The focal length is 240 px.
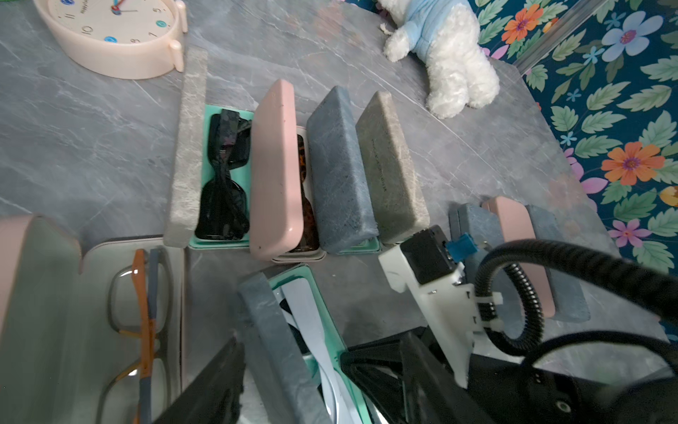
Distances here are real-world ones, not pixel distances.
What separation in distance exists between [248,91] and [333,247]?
0.763 feet

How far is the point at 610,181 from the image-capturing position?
22.14 inches

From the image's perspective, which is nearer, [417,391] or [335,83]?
[417,391]

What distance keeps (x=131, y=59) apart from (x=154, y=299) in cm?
23.4

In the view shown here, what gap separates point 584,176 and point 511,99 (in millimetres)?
258

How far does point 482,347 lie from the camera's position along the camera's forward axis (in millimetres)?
160

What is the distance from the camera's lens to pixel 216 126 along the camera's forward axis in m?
0.273

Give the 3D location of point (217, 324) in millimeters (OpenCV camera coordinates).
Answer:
(-98, 92, 209)

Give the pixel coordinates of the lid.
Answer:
[271,330]

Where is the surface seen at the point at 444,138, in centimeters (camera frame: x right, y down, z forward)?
(21.0, -12.6, 42.9)

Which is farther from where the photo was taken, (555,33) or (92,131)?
(555,33)

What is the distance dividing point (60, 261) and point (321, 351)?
8.81 inches

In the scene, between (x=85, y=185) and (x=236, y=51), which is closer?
(x=85, y=185)

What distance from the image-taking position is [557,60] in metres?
0.632

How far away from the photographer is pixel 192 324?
0.666ft

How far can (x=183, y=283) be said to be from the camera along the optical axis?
21.2cm

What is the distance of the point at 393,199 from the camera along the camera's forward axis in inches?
9.96

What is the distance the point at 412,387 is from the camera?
85mm
